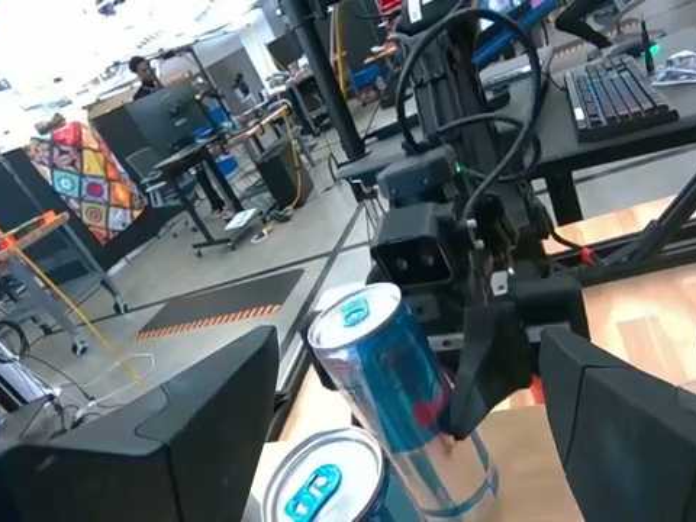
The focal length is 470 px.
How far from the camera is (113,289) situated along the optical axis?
4104 millimetres

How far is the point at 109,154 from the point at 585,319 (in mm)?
6163

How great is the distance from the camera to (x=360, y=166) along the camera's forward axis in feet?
3.63

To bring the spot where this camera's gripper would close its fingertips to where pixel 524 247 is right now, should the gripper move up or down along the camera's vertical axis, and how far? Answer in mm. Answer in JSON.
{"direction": "up", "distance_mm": 39}

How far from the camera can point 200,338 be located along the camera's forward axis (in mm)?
3046

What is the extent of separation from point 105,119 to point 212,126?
5.988 ft

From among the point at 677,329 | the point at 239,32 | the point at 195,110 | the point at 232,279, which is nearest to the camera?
the point at 677,329

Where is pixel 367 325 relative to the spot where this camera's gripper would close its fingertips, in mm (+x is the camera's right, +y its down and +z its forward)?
(-4, 9, 103)

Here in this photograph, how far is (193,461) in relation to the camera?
0.06 meters

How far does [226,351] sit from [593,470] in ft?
0.23

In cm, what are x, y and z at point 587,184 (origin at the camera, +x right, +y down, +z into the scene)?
(131.8, -41.8, 253.7)

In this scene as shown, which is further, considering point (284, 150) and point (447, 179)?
point (284, 150)

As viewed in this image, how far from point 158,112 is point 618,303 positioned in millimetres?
4027

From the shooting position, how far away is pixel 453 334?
0.30 metres

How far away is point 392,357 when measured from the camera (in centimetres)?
21.1

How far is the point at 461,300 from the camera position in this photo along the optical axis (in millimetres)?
299

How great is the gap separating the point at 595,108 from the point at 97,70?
563.6cm

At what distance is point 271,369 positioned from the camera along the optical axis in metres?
0.10

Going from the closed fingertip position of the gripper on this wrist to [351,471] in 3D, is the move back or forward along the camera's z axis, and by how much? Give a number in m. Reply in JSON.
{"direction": "forward", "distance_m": 0.068}

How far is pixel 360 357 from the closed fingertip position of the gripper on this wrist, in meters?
0.10

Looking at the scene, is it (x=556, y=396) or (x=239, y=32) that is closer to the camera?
(x=556, y=396)

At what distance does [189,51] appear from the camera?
5.03 m

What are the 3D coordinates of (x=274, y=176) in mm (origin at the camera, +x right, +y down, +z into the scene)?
(-684, -796, 4437)

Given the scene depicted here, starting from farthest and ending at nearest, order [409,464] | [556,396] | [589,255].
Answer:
[589,255] → [409,464] → [556,396]

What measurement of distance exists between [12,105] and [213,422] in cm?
607.7

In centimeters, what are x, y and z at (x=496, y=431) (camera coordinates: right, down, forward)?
(10.3, 11.7, 31.9)
